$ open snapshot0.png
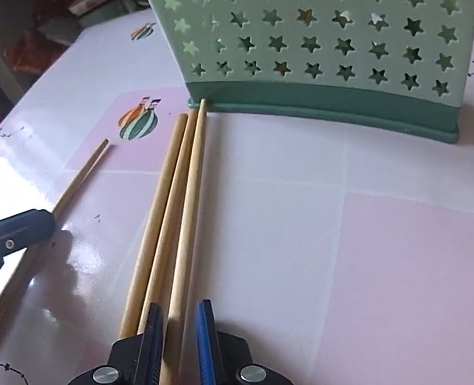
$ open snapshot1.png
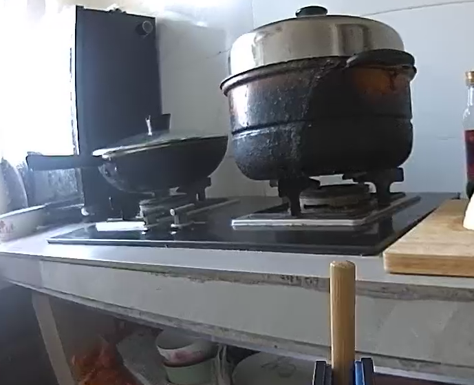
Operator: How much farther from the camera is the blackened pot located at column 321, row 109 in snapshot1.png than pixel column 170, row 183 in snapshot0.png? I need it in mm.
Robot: 331mm
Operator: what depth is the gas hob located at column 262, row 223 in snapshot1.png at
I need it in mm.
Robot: 584mm
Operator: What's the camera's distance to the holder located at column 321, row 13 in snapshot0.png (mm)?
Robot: 142mm
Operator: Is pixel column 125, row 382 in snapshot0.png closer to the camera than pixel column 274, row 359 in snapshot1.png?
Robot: yes
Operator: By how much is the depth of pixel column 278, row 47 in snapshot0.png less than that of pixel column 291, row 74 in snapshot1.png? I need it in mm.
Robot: 343mm
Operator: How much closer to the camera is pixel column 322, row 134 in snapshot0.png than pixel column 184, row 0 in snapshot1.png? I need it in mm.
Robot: 1064mm
